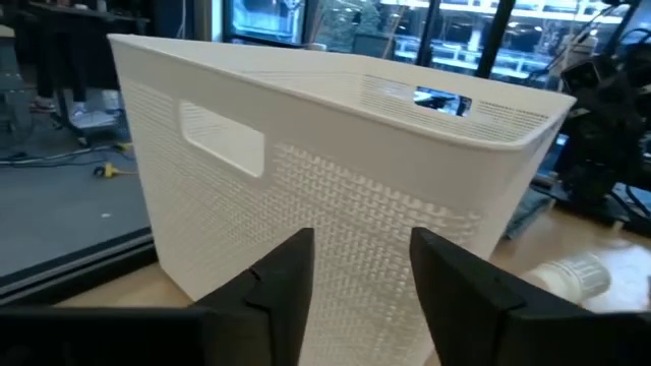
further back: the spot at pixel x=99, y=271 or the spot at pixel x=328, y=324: spot at pixel x=99, y=271
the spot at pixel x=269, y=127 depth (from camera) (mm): 158
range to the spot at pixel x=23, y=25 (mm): 2556
